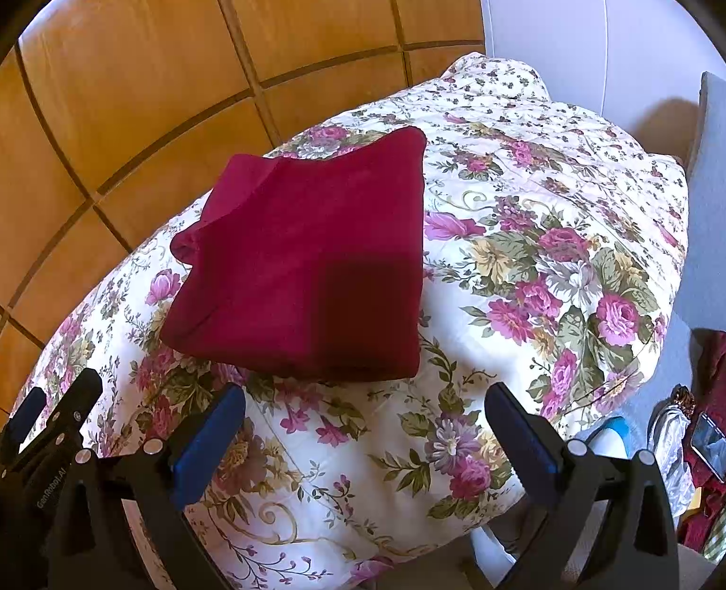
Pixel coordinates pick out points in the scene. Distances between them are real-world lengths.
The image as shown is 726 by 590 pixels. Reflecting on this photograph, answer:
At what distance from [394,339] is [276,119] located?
55.7cm

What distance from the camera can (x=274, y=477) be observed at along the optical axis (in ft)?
0.569

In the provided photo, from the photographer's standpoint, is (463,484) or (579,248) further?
(579,248)

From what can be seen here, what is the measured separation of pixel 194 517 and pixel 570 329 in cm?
34.3

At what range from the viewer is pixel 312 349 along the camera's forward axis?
7.05 inches

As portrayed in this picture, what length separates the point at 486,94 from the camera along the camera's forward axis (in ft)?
1.863

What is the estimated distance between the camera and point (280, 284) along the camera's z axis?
202mm

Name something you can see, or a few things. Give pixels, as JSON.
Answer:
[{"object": "grey cushion", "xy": [714, 187]}, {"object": "phone", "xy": [712, 445]}, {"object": "white wall", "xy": [576, 30]}]

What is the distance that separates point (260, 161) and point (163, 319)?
8.42 inches

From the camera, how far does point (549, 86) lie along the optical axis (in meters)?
0.550

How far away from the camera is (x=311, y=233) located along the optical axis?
221mm

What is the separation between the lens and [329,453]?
0.180 metres

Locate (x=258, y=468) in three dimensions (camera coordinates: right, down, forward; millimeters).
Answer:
(-77, 125, 179)

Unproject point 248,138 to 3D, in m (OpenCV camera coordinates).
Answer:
(-0.232, -0.319, 0.509)

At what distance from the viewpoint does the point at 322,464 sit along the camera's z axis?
6.94 inches

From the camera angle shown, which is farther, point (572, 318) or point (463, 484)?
point (572, 318)

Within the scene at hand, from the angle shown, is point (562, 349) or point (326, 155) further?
point (326, 155)

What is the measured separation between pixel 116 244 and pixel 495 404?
0.660 meters
